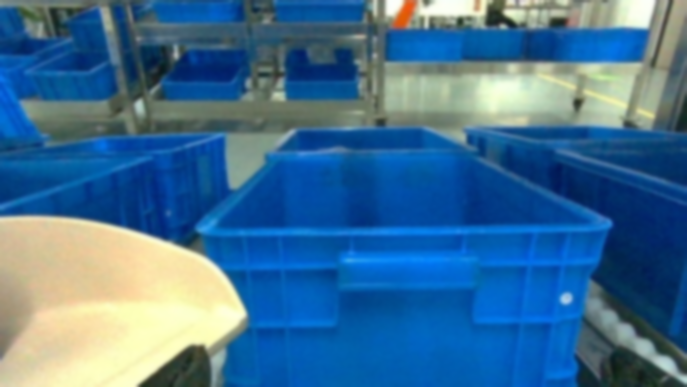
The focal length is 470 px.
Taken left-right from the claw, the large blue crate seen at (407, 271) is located 2.2 cm right.
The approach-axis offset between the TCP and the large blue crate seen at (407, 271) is 21.7 cm.
